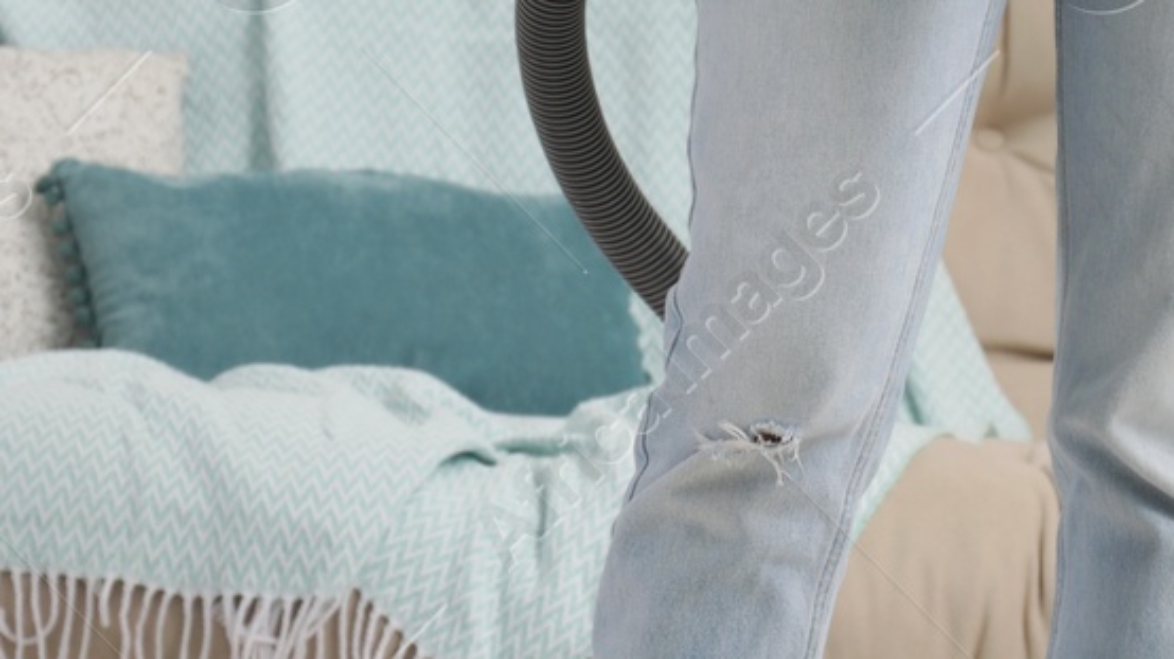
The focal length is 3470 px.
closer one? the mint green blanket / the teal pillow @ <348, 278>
mint green blanket
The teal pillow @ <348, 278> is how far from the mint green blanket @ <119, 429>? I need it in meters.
0.45
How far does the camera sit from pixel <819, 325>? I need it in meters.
1.69
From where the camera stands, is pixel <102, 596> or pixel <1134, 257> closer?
pixel <1134, 257>
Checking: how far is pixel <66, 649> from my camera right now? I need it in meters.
2.14
